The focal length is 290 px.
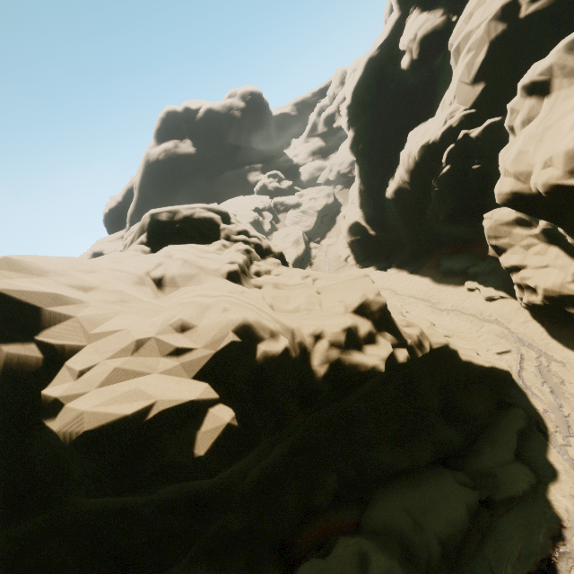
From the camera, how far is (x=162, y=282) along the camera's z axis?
7344 mm

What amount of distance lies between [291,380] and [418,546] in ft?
20.1

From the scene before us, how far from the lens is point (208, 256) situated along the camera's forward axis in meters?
9.48

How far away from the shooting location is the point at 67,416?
383cm

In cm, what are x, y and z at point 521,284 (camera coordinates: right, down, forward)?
(1149, -11, 1406)

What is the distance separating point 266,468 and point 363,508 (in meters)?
3.30

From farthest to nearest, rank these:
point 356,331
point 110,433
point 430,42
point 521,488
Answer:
point 430,42 > point 521,488 > point 356,331 > point 110,433

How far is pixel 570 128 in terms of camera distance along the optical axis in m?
8.04

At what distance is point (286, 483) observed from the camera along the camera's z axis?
9.10 meters

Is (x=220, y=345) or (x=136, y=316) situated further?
(x=136, y=316)

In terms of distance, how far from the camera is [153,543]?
559 cm

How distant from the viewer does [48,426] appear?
3879mm

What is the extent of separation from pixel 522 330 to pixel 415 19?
25.6 metres

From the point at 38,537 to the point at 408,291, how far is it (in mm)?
24987

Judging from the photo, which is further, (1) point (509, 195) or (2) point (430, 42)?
(2) point (430, 42)

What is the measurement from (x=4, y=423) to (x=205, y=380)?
8.68ft

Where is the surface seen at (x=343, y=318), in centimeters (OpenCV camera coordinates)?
(154, 86, 775)

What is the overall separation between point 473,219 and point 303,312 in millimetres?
18339

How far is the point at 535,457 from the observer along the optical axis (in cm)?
946

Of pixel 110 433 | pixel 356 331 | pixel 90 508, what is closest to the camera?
pixel 110 433

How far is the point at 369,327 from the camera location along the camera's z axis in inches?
318

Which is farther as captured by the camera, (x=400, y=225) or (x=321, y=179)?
(x=321, y=179)

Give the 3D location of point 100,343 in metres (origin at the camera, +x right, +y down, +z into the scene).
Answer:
(-3.12, 0.94, 4.79)
